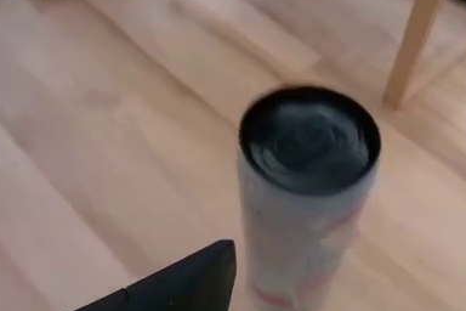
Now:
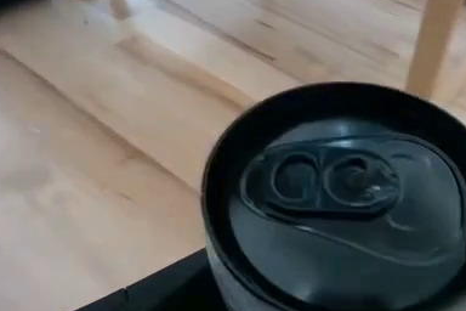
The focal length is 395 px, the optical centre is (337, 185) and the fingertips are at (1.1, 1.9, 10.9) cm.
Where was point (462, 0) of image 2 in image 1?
[444, 1]
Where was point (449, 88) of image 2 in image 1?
[431, 71]
